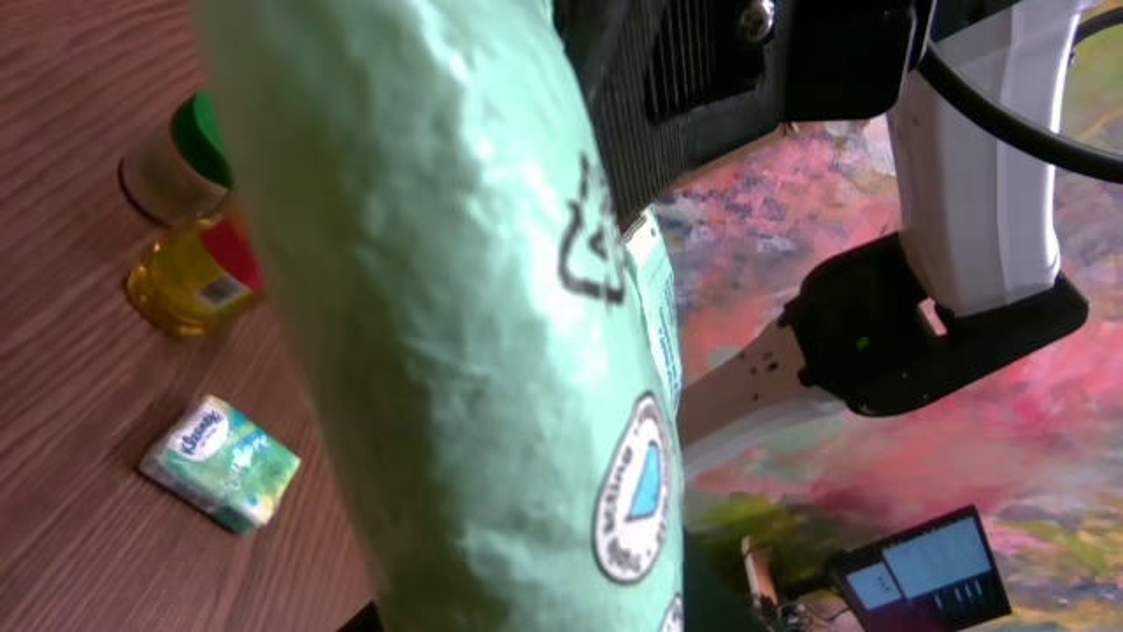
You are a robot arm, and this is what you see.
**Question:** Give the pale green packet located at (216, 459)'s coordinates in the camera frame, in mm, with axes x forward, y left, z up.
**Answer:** (332, 204, -83)

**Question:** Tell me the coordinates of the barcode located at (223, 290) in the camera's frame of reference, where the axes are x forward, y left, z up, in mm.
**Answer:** (340, 204, 16)

